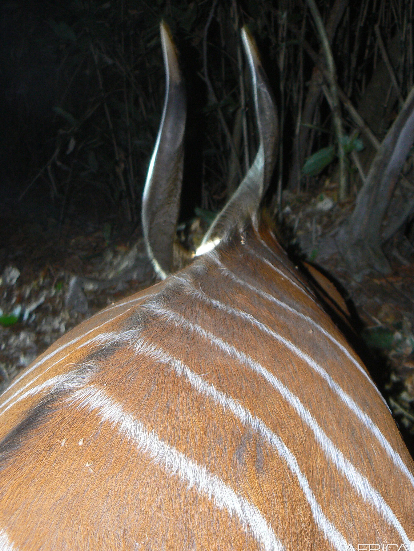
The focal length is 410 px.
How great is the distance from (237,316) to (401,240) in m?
1.46

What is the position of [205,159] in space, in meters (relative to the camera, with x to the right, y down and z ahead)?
(-0.01, -0.72, 2.51)

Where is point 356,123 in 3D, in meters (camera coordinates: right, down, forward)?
(0.66, -0.67, 1.79)

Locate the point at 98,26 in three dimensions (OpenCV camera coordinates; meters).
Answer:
(-0.53, -1.22, 1.99)

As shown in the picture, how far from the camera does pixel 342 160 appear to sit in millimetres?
1850

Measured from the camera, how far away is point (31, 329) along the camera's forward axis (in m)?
1.69

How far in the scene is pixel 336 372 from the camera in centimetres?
67

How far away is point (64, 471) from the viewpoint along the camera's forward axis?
17.8 inches

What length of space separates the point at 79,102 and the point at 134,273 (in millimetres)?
1534

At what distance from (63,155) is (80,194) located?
0.29 meters

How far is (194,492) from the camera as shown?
46 cm

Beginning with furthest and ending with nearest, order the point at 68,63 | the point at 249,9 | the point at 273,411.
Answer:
the point at 68,63 → the point at 249,9 → the point at 273,411

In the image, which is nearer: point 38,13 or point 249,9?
point 249,9

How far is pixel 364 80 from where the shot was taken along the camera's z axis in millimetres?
2058

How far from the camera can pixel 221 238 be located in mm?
887

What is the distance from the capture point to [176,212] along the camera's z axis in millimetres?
923

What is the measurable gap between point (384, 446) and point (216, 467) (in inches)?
11.6

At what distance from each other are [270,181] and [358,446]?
24.6 inches

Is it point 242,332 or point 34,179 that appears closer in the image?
point 242,332

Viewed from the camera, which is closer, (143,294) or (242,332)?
(242,332)

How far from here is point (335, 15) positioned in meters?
1.83

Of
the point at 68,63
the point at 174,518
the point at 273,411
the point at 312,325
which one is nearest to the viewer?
the point at 174,518

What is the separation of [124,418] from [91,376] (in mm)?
81
